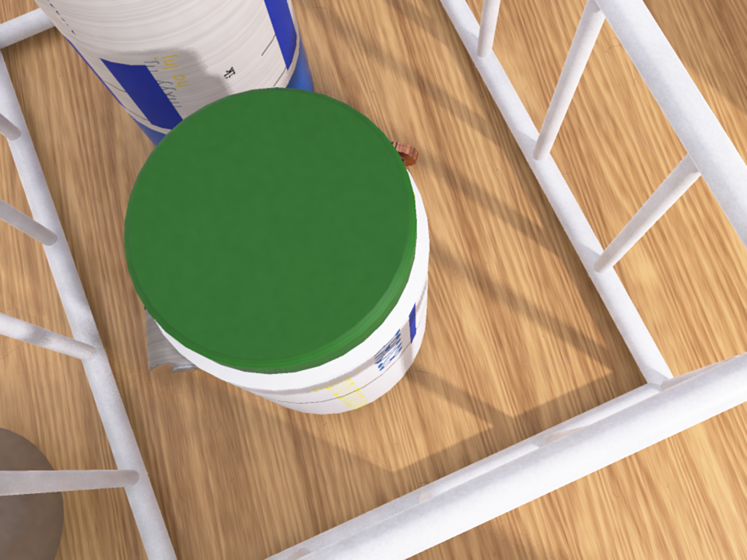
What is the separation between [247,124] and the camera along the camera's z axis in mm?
187

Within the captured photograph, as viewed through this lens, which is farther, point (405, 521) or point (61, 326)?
point (61, 326)

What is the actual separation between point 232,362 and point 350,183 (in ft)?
0.171

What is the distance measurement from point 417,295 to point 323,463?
4.50 inches

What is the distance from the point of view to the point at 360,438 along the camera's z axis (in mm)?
283

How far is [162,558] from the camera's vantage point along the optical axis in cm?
26.7

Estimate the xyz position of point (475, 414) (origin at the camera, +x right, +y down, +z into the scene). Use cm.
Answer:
(3.9, 5.2, 28.3)

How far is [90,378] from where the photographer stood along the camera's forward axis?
285 mm

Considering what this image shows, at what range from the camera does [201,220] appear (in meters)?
0.182

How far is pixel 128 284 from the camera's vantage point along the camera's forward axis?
304 millimetres

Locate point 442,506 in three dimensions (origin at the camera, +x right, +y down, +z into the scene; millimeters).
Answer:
(15, 49, 158)

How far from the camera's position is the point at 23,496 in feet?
0.846

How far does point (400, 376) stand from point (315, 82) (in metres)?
0.136

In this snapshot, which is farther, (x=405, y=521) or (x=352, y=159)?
(x=352, y=159)

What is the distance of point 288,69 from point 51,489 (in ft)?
0.534

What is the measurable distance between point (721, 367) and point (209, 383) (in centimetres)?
19.3

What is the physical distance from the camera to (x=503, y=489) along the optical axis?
6.20 inches

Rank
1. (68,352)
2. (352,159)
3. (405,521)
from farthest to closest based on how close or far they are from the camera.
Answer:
(68,352) > (352,159) > (405,521)

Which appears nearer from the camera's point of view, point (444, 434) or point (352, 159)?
point (352, 159)

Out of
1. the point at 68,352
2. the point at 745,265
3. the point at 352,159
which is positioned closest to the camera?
the point at 352,159

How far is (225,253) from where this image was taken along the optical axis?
0.588ft

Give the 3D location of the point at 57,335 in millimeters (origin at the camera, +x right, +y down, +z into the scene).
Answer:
(-111, 19, 258)

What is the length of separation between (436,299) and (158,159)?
140 millimetres
